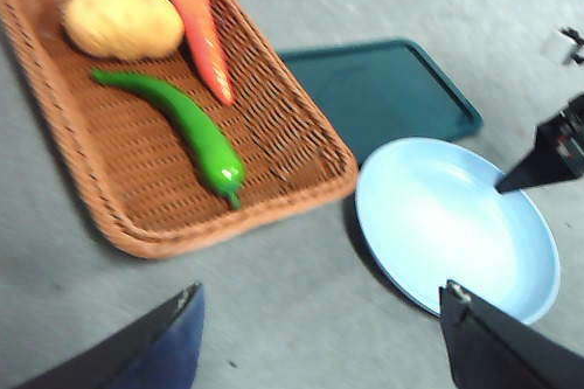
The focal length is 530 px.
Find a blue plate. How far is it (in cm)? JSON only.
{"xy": [436, 221], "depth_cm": 49.6}
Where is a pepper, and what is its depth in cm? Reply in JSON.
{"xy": [220, 165], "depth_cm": 39.1}
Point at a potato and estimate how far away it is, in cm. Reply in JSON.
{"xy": [124, 21], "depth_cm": 43.0}
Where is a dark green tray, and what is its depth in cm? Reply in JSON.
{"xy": [381, 91], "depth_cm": 58.9}
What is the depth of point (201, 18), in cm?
46.8
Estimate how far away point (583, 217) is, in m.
0.584
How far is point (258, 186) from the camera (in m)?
0.431
